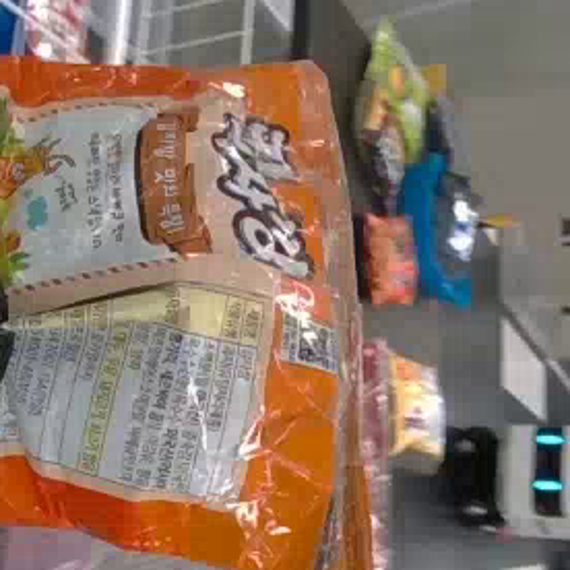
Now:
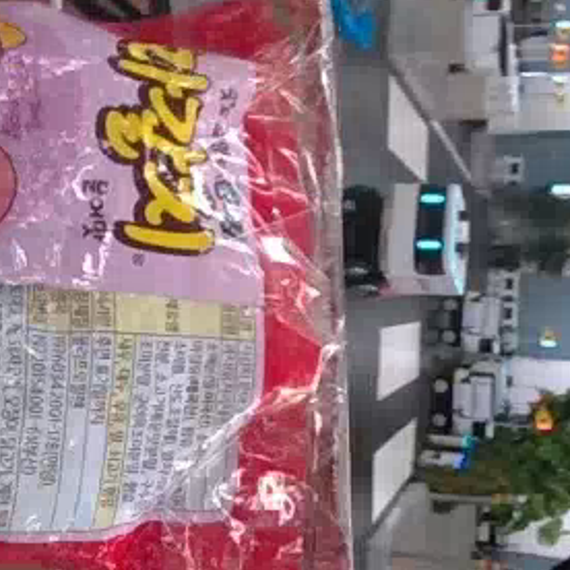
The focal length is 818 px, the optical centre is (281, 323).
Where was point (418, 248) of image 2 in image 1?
[536, 489]
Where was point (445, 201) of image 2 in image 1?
[562, 442]
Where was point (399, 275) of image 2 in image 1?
[518, 516]
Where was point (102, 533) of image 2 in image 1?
out of view
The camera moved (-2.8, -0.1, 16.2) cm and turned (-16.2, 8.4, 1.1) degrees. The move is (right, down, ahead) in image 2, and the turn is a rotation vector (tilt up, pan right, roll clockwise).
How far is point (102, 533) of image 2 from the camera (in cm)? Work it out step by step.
Same point in image 1: out of view, so can't triangulate
Estimated depth ≈ 18.2 cm
